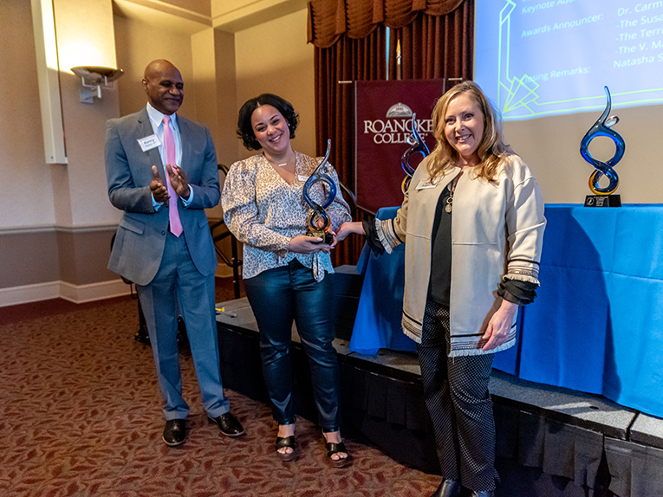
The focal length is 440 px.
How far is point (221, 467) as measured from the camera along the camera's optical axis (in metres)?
1.78

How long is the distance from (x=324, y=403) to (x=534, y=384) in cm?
79

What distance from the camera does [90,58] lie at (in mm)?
4162

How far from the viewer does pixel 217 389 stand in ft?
6.62

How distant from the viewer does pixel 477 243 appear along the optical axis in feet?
4.13

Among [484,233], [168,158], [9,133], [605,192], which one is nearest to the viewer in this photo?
[484,233]

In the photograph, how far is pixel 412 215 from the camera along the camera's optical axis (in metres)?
1.44

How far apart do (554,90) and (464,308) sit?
2247mm

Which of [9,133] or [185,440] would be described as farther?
[9,133]

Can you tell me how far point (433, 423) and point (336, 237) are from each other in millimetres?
717

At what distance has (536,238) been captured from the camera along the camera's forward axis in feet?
3.97

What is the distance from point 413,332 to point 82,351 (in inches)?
103

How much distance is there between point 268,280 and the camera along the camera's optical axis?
5.49ft

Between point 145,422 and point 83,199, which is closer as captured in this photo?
point 145,422

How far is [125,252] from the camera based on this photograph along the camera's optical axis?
6.10ft

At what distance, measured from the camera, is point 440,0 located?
336 cm

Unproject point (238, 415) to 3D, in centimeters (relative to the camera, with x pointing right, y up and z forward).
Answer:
(-46, -83, 220)

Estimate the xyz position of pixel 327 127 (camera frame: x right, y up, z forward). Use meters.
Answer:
(-0.04, 1.17, 4.28)

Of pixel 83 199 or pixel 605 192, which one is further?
pixel 83 199

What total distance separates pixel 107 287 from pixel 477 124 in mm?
4410

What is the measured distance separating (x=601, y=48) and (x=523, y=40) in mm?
472

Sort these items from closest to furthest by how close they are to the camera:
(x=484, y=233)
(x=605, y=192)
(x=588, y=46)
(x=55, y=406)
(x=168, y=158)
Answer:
(x=484, y=233), (x=605, y=192), (x=168, y=158), (x=55, y=406), (x=588, y=46)

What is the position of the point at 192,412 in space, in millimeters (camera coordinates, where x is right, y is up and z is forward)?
(-699, -827, 2230)
